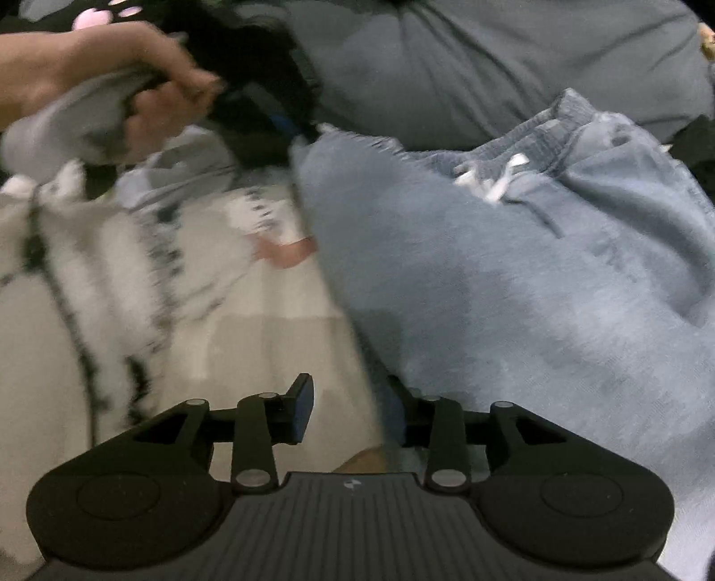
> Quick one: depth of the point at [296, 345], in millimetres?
196 mm
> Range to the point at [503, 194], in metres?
0.250 m
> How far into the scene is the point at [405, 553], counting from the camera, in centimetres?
3.7 cm
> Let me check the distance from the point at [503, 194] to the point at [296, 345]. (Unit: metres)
0.204 m
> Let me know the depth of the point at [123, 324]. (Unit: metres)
0.154 m
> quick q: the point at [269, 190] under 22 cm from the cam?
no
